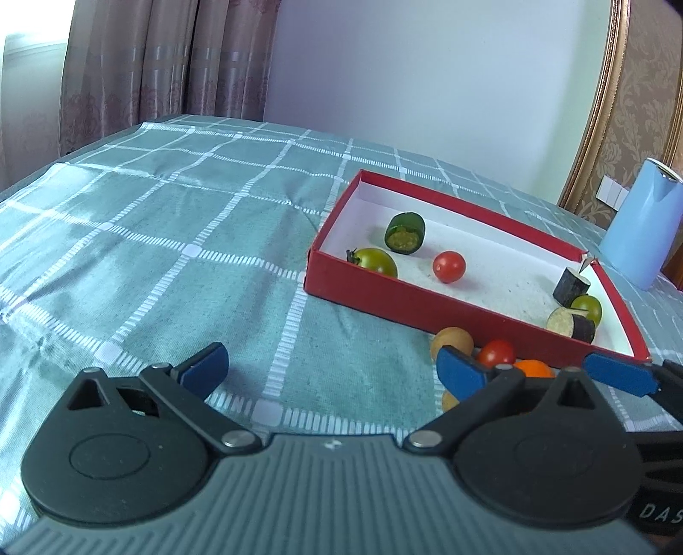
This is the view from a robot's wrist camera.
Does the spot at column 575, row 163 or the spot at column 450, row 178 sit farther from the camera? Use a full sentence.
Between the spot at column 575, row 163 and the spot at column 450, row 178, the greater distance from the camera belongs to the spot at column 575, row 163.
Does the spot at column 582, row 287 or the spot at column 491, row 24 sit farther from the camera? Use a full sentence.
Between the spot at column 582, row 287 and the spot at column 491, row 24, the greater distance from the camera belongs to the spot at column 491, row 24.
Does the spot at column 273, row 163 or the spot at column 514, row 69 sit farther from the camera? Use a full sentence.
Between the spot at column 273, row 163 and the spot at column 514, row 69, the greater distance from the camera belongs to the spot at column 514, row 69.
How far off is the spot at column 190, row 76 from the spot at column 491, row 24? Roughly is fine. Use a full sentence.
The real-world distance between the spot at column 491, row 24 and the spot at column 190, row 76 is approximately 1025mm.
Estimate the distance from the camera to the spot at column 190, row 76. Roughly is fine. Use a full sentence.
Along the camera's viewing axis, the spot at column 190, row 76 is 792mm out.
From the spot at column 582, row 287, how far is the spot at column 273, row 163? Roughly is fine. Use a full sentence.
Going straight from the spot at column 582, row 287 to the spot at column 273, row 163 covers 393mm.
